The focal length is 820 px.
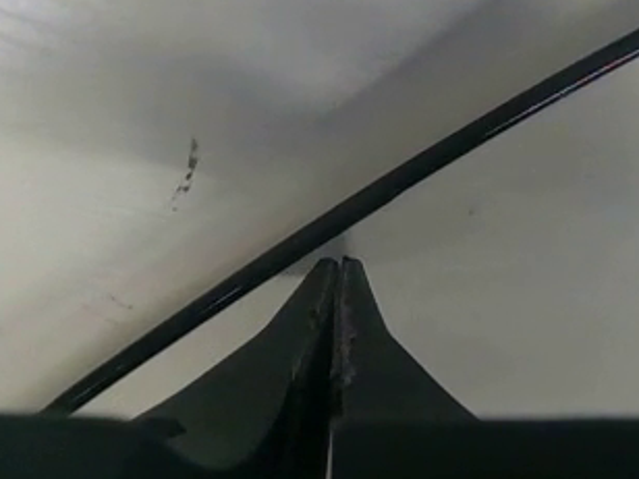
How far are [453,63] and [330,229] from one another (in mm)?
41

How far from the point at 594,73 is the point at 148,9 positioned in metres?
0.081

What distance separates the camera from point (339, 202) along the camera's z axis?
0.525 feet

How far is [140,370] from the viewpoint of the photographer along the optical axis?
18.2 centimetres

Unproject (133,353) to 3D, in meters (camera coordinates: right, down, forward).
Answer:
(-0.039, 0.024, 0.179)

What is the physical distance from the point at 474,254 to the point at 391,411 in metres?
0.094

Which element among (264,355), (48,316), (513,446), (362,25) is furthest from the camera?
(48,316)

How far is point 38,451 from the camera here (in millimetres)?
35

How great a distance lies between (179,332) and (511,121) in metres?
0.082

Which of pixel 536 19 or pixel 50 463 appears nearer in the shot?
pixel 50 463

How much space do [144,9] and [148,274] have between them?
56 mm

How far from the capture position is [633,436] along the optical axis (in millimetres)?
34

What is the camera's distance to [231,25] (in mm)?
138

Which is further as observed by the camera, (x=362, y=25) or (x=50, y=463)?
(x=362, y=25)

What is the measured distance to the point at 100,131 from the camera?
14.8cm

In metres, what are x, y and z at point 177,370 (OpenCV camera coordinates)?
(-0.031, 0.028, 0.183)

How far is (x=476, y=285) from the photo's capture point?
174mm

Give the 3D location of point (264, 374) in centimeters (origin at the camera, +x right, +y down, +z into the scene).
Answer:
(-0.6, 1.5, 9.2)

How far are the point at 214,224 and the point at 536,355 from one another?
0.081 metres

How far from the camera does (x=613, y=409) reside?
20.1 cm

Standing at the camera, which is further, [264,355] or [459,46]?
[459,46]

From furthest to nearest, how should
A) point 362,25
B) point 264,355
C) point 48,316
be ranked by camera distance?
point 48,316, point 362,25, point 264,355

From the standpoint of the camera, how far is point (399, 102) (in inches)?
5.83
